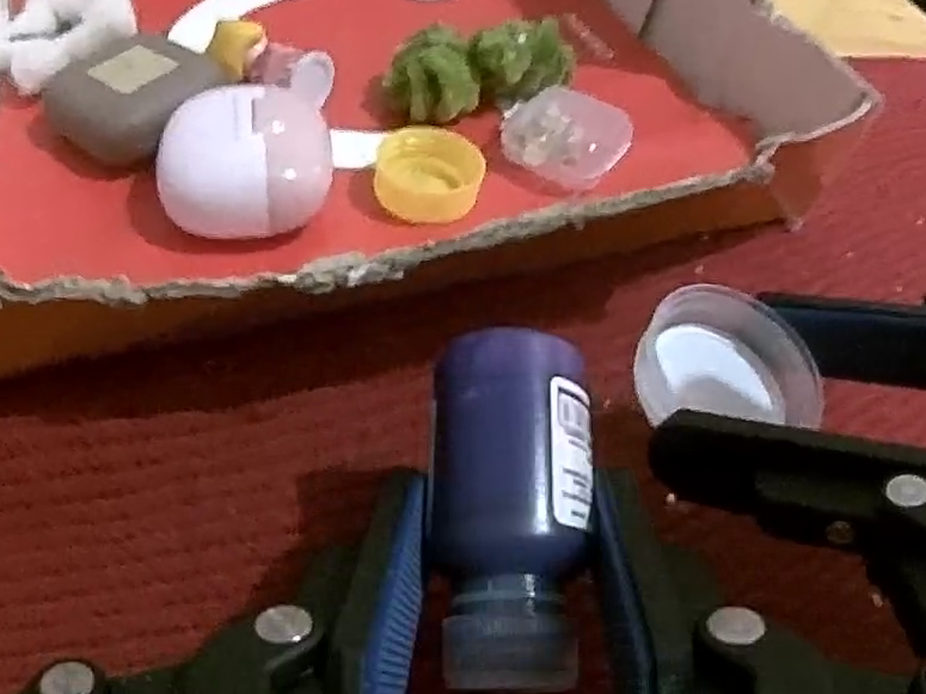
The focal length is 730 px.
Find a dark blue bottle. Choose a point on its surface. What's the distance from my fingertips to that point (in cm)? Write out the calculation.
Where the fingertips would meet: pixel (507, 494), depth ≈ 13.1 cm
Dark blue bottle: pixel (514, 443), depth ≈ 10.9 cm
Ahead = object depth - fingertip depth = 10.9 - 13.1 = -2.2 cm
Right of the fingertips ≈ 0.1 cm
Down from the fingertips ≈ -1.4 cm
Straight-line distance = √(ahead² + right² + down²) = √((-2.2)² + 0.1² + (-1.4)²) = 2.6 cm
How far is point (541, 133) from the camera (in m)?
0.218
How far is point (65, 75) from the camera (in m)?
0.182
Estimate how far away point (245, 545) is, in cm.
13.7
